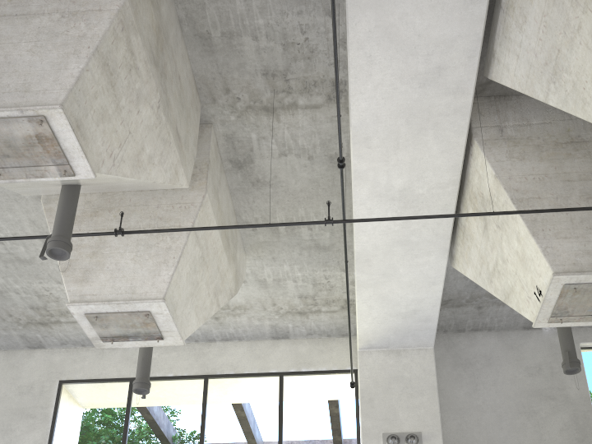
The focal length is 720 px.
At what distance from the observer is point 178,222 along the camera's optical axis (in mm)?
8951

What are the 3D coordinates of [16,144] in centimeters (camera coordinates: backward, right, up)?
(-621, -228, 61)

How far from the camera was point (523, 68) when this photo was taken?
7618 mm

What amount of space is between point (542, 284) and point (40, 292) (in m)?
8.93

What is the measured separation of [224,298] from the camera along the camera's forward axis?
10.4m

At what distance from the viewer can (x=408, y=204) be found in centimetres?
998

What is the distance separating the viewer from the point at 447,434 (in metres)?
12.8

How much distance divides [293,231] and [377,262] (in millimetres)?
1503

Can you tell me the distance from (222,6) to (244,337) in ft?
24.2

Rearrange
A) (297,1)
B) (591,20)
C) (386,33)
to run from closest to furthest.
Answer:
(591,20) → (386,33) → (297,1)

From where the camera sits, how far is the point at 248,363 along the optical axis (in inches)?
556

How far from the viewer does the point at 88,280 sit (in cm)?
853

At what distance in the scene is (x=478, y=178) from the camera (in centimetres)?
924

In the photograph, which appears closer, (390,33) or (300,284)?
(390,33)

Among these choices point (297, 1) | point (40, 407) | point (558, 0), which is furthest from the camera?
point (40, 407)

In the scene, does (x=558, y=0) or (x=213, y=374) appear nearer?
(x=558, y=0)

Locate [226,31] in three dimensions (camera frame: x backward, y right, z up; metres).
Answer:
(-8.86, -0.78, 2.13)

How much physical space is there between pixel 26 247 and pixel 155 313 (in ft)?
15.2

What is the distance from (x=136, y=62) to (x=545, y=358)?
392 inches

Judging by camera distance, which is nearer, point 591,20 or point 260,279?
point 591,20

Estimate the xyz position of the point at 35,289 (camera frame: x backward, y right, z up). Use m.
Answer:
(-13.06, -4.63, -1.20)

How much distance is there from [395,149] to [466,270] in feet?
8.01

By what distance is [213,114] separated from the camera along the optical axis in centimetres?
983
